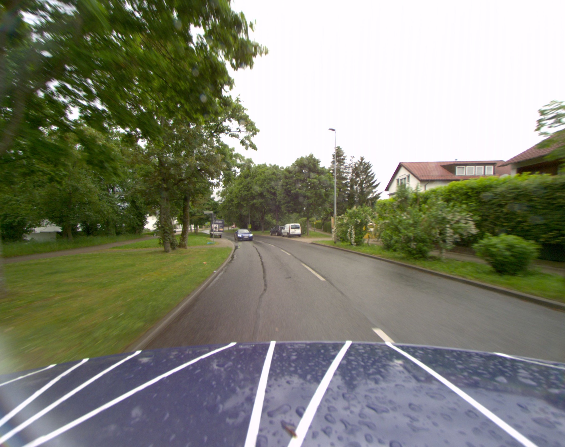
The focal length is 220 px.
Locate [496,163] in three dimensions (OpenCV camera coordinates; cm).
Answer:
(2777, -775, 3056)

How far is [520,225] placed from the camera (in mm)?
7776

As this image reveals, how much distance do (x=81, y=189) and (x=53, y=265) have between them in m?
11.5

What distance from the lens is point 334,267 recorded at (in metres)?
8.78

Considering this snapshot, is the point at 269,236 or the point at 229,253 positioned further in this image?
the point at 269,236

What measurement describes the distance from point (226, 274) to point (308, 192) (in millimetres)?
21641

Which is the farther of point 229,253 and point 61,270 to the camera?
point 229,253

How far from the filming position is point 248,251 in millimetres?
15362

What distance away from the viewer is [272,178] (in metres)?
36.2

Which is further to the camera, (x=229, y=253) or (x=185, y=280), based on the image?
(x=229, y=253)

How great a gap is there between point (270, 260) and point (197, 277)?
188 inches

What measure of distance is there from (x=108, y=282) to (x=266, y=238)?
25103 millimetres

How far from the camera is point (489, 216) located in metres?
8.97

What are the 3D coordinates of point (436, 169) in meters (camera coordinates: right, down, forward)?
(21.54, -7.53, 32.56)

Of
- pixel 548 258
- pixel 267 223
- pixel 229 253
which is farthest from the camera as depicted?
pixel 267 223

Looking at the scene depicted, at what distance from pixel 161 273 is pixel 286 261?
5.12 meters

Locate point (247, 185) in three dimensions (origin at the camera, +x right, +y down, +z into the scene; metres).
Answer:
(-6.85, -7.25, 42.70)

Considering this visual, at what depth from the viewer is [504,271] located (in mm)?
5946

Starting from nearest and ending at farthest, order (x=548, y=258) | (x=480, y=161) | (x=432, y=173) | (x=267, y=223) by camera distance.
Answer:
(x=548, y=258) < (x=432, y=173) < (x=480, y=161) < (x=267, y=223)

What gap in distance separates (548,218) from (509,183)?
2830mm

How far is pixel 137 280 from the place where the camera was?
6.38m

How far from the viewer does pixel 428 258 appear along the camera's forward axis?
892 centimetres

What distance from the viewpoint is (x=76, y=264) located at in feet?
31.3
